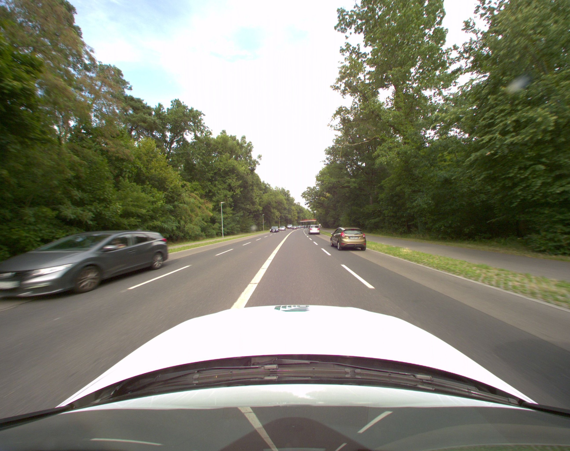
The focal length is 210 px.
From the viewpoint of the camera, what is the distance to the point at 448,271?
7.00 meters

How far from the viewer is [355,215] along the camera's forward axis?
140 feet

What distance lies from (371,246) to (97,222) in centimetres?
1869

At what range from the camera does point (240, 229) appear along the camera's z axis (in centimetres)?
4798

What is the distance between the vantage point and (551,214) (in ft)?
29.2

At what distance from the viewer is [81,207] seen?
45.3ft

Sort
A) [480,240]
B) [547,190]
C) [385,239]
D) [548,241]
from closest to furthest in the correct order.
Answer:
1. [547,190]
2. [548,241]
3. [480,240]
4. [385,239]

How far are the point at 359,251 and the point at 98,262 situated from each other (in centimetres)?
1148

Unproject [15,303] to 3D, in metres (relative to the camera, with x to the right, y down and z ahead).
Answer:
(-5.69, 1.61, 4.43)

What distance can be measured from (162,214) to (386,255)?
2092cm

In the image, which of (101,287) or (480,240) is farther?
(480,240)

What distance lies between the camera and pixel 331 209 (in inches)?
3008

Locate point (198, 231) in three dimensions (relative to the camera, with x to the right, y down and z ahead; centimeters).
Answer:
(-1082, 81, 2548)

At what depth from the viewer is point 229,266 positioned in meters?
8.15

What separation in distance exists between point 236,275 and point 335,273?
10.0 ft

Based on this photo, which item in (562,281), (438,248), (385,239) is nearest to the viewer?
(562,281)

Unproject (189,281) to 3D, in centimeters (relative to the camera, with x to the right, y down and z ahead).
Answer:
(-277, 158, 592)

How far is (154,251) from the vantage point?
7574 mm

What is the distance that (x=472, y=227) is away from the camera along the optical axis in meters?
18.1

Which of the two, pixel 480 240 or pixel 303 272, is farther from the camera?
pixel 480 240

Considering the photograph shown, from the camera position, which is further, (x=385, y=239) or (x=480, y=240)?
(x=385, y=239)

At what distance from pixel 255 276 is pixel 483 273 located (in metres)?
6.92

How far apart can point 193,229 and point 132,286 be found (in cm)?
2208
